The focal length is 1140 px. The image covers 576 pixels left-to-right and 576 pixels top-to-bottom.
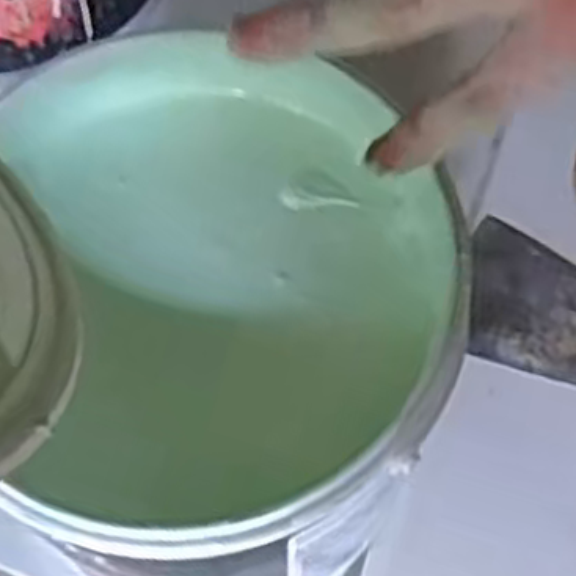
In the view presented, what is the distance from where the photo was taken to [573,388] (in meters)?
0.534

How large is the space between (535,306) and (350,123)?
170 millimetres

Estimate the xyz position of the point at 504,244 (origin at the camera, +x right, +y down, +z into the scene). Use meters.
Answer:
(0.107, -0.022, 0.560)

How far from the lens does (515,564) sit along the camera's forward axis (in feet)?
1.661

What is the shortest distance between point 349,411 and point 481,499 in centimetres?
14.4

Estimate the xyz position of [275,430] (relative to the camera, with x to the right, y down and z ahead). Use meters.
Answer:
(-0.004, 0.048, 0.395)

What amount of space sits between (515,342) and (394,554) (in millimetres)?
113

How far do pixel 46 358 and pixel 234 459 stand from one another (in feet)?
0.429

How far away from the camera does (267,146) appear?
16.55 inches

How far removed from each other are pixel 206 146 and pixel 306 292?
68 mm

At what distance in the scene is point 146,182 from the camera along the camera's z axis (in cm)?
41.4

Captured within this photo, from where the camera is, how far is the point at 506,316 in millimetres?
543

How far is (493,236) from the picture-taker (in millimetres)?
563

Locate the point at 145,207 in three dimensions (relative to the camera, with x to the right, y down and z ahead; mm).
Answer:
(-52, -29, 411)

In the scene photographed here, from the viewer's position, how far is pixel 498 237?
56.2 cm

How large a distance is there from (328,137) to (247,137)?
3.0 cm

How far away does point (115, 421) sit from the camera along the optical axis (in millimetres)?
402

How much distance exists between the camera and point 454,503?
0.515m
